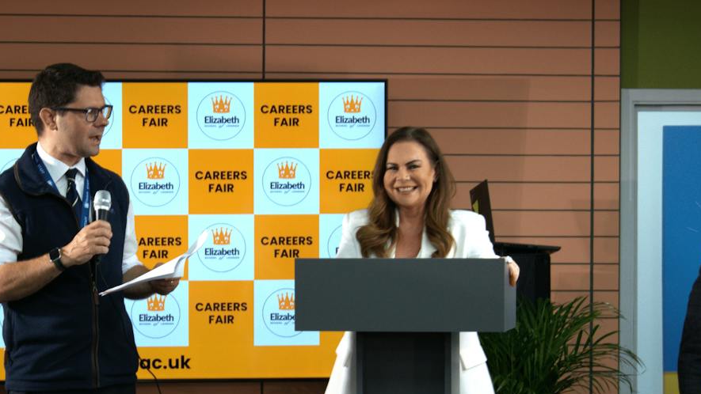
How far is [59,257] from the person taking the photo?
3.63 meters

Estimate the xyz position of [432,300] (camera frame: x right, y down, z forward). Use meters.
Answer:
(0.17, 0.22, 2.92)

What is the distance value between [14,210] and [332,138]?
2241 mm

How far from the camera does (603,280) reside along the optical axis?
6.23 m

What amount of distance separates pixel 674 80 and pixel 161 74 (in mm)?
2402

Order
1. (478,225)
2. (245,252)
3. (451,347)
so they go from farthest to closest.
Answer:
(245,252)
(478,225)
(451,347)

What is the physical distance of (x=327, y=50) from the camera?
6076 millimetres

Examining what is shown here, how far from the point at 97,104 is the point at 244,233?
80.9 inches

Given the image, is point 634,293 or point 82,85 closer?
point 82,85

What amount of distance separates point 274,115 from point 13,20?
1.23 metres

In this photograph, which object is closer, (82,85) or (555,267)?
(82,85)

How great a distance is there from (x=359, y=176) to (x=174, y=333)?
1039 millimetres

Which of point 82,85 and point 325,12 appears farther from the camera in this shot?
point 325,12

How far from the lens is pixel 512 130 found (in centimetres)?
620

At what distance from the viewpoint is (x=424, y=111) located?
6.14 meters

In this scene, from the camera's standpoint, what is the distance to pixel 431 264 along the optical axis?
2.93 metres

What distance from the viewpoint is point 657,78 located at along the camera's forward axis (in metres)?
6.47

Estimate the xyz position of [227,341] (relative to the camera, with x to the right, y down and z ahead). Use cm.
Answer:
(-53, 62, 573)

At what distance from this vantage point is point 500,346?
5.24 meters

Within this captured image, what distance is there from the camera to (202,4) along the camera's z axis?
19.7ft

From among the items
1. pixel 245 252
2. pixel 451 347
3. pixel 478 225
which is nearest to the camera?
pixel 451 347

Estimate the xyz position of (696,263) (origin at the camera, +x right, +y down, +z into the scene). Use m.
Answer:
(1.62, 0.32, 6.49)

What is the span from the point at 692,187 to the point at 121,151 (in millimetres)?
2697
